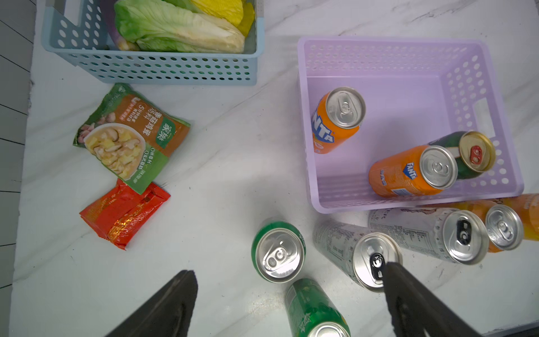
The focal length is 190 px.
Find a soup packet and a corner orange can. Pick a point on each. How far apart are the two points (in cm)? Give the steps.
Soup packet: pixel (132, 135), depth ≈ 29.8 cm
Corner orange can: pixel (339, 113), depth ≈ 23.9 cm
Gap across the image ≈ 30.9 cm
Depth gap = 29.8 - 23.9 = 5.9 cm
Distance = sqrt(gap across the image^2 + depth gap^2) = sqrt(30.9^2 + 5.9^2) = 31.5 cm
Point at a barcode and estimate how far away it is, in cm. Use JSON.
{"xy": [401, 192], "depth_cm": 27.5}
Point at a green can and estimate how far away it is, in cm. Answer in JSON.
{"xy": [470, 146], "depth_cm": 25.1}
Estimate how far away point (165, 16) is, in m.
0.263
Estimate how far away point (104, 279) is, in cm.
28.0
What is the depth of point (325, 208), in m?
0.253
